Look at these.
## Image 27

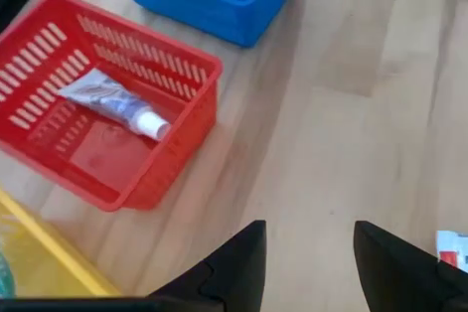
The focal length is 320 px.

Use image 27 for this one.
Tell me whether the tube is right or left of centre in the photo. Left
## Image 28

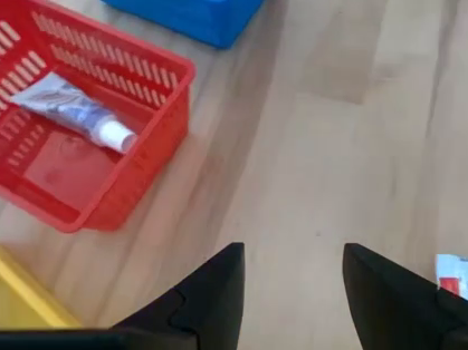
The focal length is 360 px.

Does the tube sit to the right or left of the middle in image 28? Left
